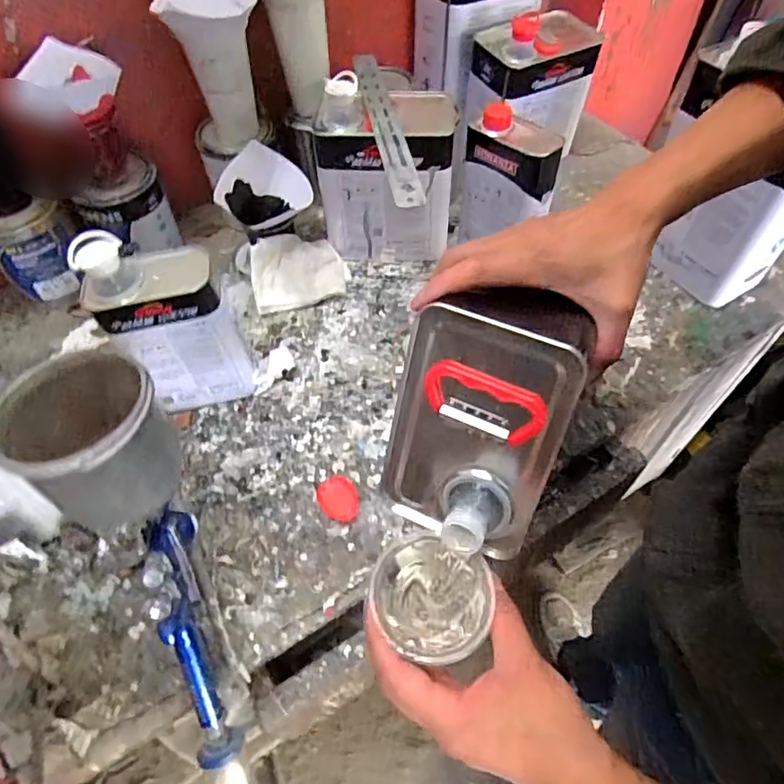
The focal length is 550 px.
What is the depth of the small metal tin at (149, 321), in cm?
56.3
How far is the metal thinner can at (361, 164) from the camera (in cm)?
72.5
